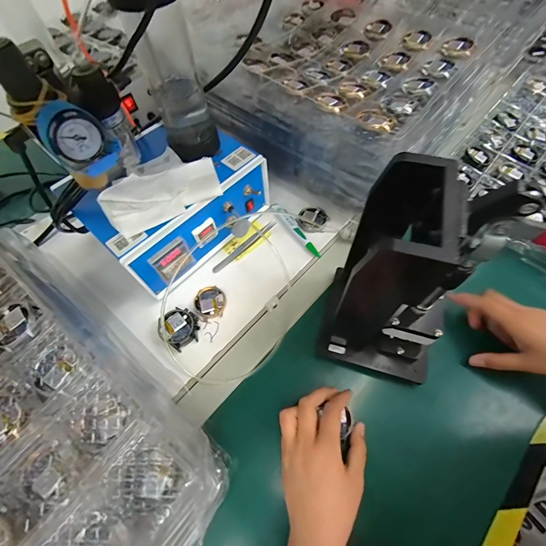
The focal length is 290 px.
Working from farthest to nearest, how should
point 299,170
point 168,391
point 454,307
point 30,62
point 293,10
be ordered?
point 293,10, point 299,170, point 454,307, point 168,391, point 30,62

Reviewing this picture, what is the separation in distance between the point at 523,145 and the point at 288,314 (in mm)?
519

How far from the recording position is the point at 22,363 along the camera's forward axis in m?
0.271

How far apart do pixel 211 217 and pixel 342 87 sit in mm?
267

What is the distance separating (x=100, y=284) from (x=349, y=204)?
1.302 ft

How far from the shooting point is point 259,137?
1.517ft

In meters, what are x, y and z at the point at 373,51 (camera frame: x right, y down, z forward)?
(0.164, -0.360, 0.468)

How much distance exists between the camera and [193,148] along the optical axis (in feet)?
1.240

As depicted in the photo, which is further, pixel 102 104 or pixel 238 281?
pixel 238 281

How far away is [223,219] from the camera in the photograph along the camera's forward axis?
0.403 m

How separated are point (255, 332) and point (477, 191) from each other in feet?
1.349

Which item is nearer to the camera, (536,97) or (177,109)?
(177,109)

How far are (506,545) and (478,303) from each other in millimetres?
240

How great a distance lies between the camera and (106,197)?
0.334 meters

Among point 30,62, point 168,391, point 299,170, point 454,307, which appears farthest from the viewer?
point 299,170

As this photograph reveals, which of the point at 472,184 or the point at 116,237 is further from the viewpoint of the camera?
the point at 472,184

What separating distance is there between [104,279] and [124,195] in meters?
0.173

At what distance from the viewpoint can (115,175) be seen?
357 mm

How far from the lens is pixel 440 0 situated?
29.04 inches

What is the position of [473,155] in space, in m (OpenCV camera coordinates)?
(0.341, -0.199, 0.490)

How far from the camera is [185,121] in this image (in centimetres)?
36.5

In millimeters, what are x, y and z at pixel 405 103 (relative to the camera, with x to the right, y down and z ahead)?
(174, -222, 377)

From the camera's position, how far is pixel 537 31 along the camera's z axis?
55.4cm
